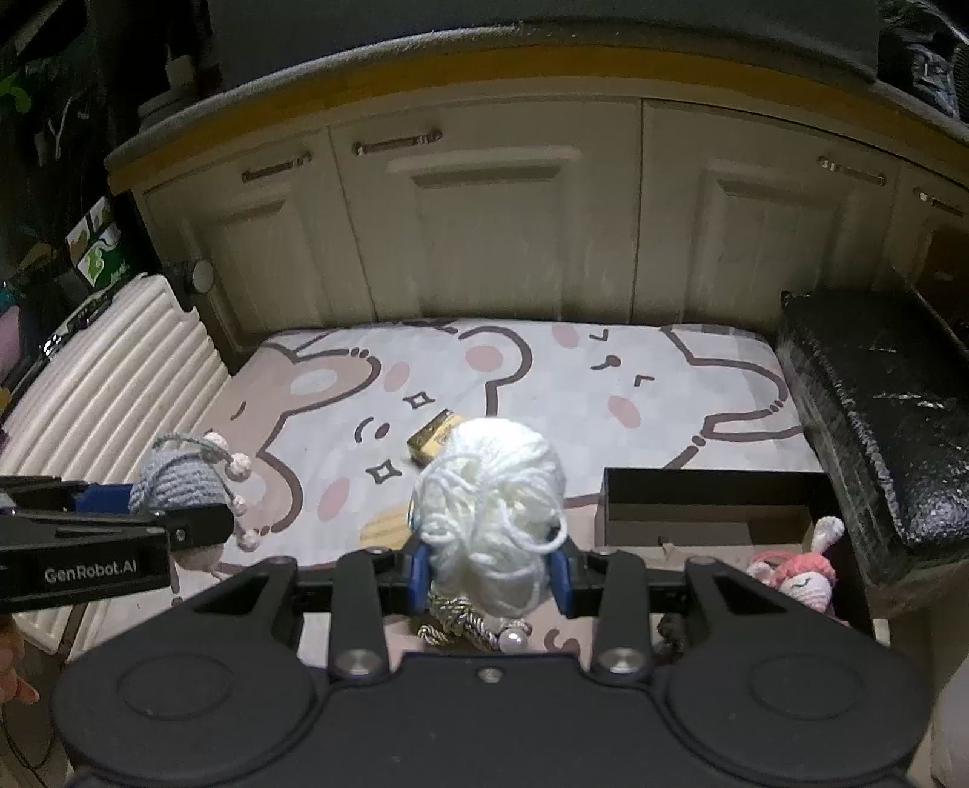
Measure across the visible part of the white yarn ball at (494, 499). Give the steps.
Actual span ≈ 5.5 cm
Opposite edges: (461, 594), (521, 424)
Span in pixels = √((521 - 461)² + (594 - 424)²) = 180 px
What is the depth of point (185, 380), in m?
0.505
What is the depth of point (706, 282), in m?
0.509
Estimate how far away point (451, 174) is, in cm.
46.2
